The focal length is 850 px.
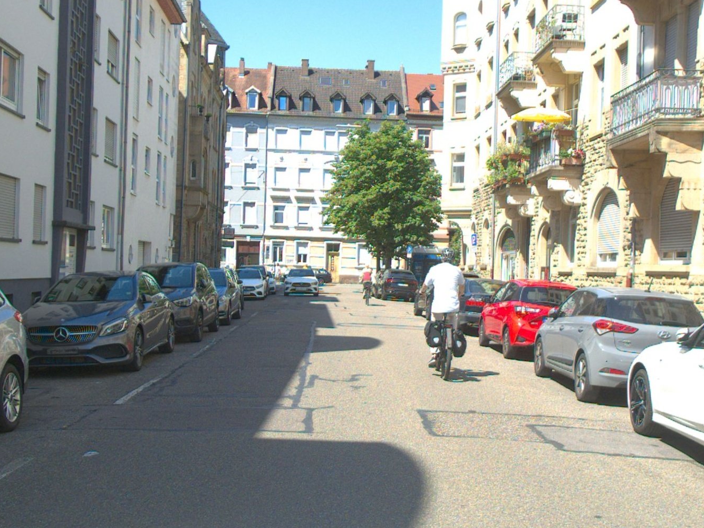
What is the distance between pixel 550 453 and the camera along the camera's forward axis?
7.40 meters

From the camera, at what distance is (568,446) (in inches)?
301

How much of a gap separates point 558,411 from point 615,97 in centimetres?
1534

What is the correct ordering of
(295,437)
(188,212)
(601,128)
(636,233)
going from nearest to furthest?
(295,437)
(636,233)
(601,128)
(188,212)

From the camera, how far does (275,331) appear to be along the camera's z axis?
20220mm

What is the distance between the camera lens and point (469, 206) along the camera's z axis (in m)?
43.9

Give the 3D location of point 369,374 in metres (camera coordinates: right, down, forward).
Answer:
(0.25, 1.54, 12.37)

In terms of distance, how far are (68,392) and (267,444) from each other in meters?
4.27

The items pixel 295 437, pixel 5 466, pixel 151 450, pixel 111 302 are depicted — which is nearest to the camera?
pixel 5 466

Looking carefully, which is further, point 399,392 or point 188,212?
point 188,212

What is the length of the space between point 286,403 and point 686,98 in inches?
473

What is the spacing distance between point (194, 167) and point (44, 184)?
26.6 m

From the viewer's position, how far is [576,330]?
1166 cm

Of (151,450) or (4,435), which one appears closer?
(151,450)

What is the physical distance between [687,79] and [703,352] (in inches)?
456

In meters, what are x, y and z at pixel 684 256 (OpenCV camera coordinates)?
(7.40, -0.16, 18.97)

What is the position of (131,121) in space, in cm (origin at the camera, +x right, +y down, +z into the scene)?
(-828, -512, 3198)

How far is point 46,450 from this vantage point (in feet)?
23.4

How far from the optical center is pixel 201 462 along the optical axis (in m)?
6.76

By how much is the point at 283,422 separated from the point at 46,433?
2258 mm

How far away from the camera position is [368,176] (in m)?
54.4

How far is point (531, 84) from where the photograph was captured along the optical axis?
31.2 metres

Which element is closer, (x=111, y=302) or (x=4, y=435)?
(x=4, y=435)
